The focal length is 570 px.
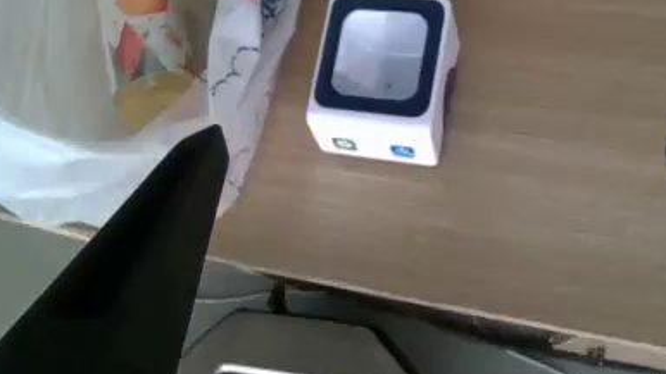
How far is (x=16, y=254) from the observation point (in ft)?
4.723

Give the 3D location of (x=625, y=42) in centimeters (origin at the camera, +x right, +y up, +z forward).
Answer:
(23.0, 11.4, 41.6)

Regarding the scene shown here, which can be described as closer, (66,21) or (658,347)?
(658,347)

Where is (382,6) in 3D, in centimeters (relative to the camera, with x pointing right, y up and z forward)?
(3.7, 13.2, 40.4)

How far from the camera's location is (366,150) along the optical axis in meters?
0.422

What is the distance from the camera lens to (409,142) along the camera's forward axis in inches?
15.51

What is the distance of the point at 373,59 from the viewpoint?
400 mm

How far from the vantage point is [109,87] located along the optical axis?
46.2 centimetres

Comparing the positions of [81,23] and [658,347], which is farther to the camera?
[81,23]

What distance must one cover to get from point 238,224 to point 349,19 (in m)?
0.179

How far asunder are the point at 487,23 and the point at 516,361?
2.519 ft

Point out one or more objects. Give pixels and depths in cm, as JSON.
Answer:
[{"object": "bag", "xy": [6, 52], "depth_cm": 42.5}]

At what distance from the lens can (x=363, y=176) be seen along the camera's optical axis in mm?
439

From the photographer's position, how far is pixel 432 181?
0.422 metres

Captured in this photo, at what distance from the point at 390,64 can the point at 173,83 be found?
17.3 cm

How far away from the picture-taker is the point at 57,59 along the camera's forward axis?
469 millimetres

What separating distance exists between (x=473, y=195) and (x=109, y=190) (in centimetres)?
25.6
